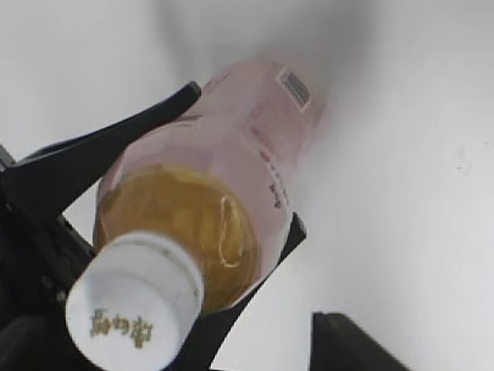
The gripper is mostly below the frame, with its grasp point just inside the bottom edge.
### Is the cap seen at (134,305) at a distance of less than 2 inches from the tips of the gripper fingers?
yes

